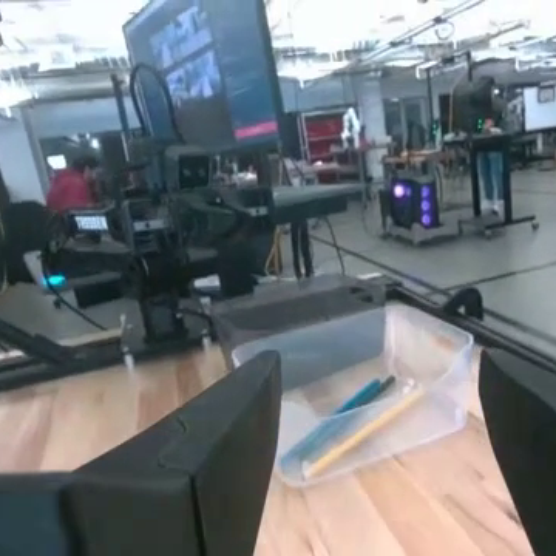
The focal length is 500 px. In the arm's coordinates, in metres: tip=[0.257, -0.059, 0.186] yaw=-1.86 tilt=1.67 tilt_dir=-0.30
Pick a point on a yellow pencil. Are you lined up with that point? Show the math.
Yellow pencil: at (389, 414)
Where the gripper would land if it went straight down: below the picture
Error right in the picture ≈ 0.024 m
Error up in the picture ≈ 0.266 m
Picture right, in the arm's axes = (cos(yaw), sin(yaw)) = (cos(-1.86), sin(-1.86)) = (-0.285, -0.958)
Picture up, in the arm's axes = (-sin(yaw), cos(yaw)) = (0.958, -0.285)
Move = error right × picture right + error up × picture up = 0.024 × (-0.285, -0.958) + 0.266 × (0.958, -0.285) = (0.248, -0.099) m
Goal = tip + move = (0.257, -0.059) + (0.248, -0.099) = (0.505, -0.158) m
Length of the move = √(0.248² + (-0.099)²) = 0.267 m
Lined up (within 0.02 m)? 0.267 ≥ 0.02, so no
